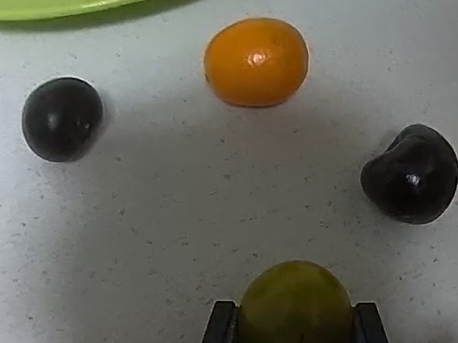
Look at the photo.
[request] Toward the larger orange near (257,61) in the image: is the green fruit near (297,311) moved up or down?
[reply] up
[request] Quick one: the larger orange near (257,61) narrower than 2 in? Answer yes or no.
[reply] yes
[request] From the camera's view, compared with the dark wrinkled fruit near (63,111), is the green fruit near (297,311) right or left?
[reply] right
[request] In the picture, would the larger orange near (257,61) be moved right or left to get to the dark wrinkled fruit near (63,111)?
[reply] left
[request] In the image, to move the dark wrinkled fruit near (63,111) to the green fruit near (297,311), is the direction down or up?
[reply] down
